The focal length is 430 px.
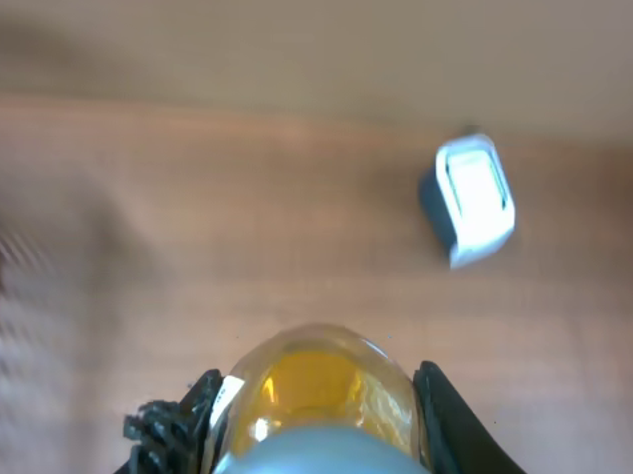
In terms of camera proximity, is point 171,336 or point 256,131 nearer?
point 171,336

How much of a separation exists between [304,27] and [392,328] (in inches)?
13.93

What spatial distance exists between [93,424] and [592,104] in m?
0.74

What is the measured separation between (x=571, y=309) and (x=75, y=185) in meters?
0.63

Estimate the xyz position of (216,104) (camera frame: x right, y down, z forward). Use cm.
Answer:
(-13.5, -18.0, 58.8)

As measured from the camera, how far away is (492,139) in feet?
2.15

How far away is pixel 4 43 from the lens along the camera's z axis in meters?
0.48

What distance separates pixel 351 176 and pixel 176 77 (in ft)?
0.83

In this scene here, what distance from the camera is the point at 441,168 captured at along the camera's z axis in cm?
50.4

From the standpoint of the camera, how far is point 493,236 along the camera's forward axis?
512mm

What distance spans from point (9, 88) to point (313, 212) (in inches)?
16.14

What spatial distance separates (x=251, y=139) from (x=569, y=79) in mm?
432

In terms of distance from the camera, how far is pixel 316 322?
0.49 meters

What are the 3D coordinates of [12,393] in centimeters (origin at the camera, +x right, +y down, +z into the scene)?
(-28.9, 14.9, 41.2)

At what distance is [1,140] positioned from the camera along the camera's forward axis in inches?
20.75

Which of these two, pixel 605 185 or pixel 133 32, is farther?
pixel 605 185

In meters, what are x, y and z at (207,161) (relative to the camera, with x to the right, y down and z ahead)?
(-0.140, -0.097, 0.559)

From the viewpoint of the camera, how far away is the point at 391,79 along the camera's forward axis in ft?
1.82

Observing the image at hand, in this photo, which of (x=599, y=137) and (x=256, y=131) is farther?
(x=599, y=137)

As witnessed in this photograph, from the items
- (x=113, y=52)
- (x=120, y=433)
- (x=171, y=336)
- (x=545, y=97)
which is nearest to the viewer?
(x=120, y=433)

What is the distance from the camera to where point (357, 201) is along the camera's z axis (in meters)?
0.57

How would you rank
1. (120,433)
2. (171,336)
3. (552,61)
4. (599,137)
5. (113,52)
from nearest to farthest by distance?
1. (120,433)
2. (171,336)
3. (113,52)
4. (552,61)
5. (599,137)

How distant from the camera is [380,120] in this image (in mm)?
629
